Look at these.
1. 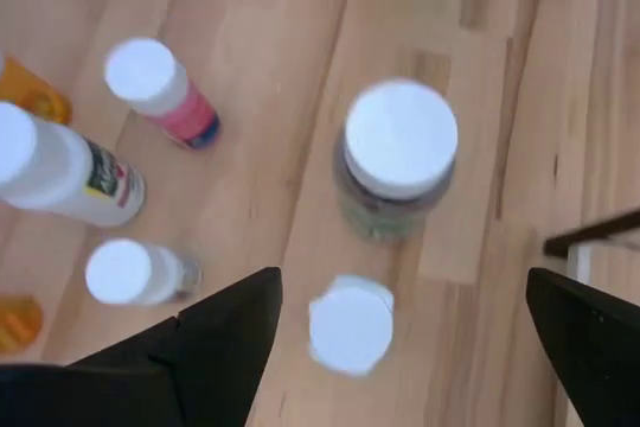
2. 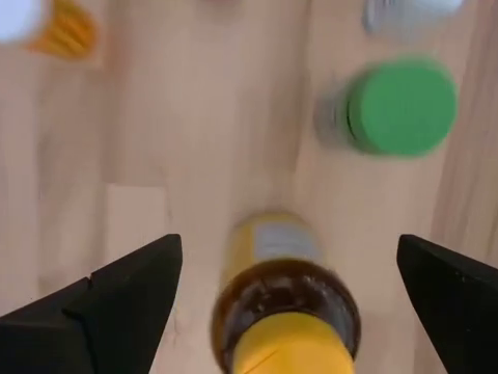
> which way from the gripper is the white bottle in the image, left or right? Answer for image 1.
Left
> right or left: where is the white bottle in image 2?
Right
